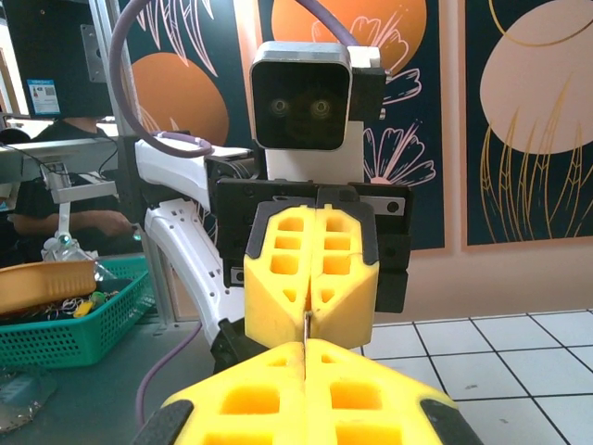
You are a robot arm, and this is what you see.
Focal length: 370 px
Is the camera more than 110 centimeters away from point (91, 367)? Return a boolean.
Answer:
False
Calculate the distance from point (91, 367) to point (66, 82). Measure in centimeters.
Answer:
57.3
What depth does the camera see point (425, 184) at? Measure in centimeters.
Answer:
68.8
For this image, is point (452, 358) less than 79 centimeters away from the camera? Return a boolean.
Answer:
True
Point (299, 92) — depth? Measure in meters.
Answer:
0.158
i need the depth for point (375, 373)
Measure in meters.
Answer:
0.072
